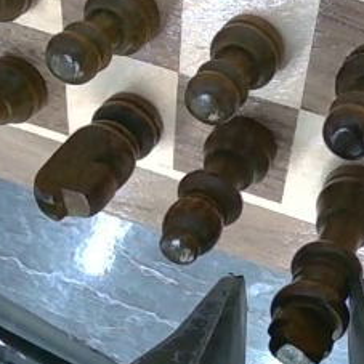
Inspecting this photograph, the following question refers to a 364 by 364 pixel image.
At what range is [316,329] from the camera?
12.8cm

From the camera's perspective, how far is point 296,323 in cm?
12.8

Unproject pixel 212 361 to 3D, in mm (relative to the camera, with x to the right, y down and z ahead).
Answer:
(4, 25, 98)

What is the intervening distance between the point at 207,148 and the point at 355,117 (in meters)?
0.047

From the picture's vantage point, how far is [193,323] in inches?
4.55

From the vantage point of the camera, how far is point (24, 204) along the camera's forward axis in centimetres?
26.2

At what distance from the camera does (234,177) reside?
0.158 metres

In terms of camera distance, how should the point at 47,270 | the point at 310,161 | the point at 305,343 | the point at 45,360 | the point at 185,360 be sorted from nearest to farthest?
the point at 185,360
the point at 305,343
the point at 310,161
the point at 47,270
the point at 45,360

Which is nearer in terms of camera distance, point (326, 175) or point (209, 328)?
point (209, 328)

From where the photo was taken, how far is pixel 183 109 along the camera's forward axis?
0.175 meters

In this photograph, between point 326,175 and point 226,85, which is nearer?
point 226,85

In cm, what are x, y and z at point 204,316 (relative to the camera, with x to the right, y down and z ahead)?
(0.4, 2.3, 11.8)

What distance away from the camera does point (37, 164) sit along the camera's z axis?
0.685ft

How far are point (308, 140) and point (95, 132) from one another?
0.050 metres

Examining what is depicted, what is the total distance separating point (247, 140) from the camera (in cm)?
16.4

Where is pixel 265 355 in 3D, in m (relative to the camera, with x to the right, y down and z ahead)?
(0.032, 0.066, 0.259)

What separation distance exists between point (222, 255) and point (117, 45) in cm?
10.0

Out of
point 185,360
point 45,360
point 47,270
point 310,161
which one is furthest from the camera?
point 45,360

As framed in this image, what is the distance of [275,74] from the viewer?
0.493ft

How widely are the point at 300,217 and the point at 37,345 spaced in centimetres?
18.7

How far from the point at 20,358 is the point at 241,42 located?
0.747 ft

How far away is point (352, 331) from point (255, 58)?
0.196 ft

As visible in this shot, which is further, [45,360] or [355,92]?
[45,360]
